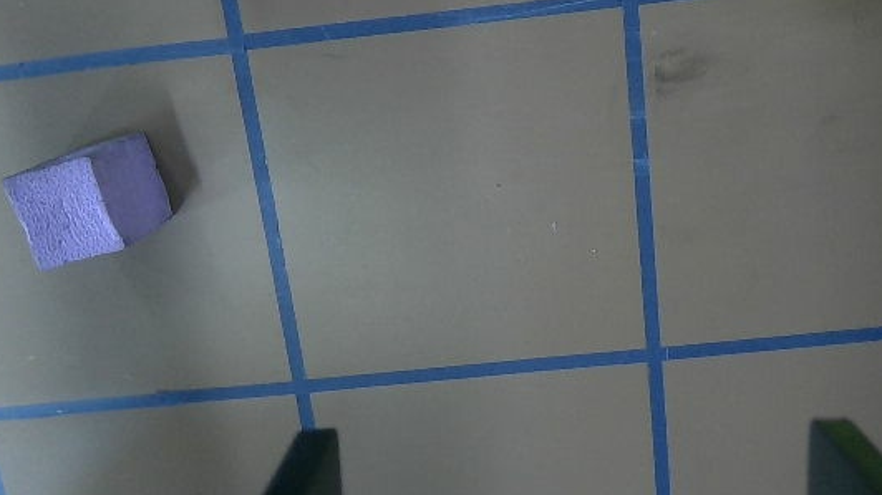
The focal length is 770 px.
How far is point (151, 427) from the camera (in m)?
0.55
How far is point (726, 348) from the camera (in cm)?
52.2
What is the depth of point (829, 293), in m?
0.51
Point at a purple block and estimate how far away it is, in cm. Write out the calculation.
Location: (93, 201)
Endpoints: (71, 153), (108, 252)
Span in the image = √((108 − 71)² + (252 − 153)²) = 106 px
Real span ≈ 6.1 cm
Depth = focal length × real span ÷ span in the image = 770 × 6.1 ÷ 106 = 44.3 cm
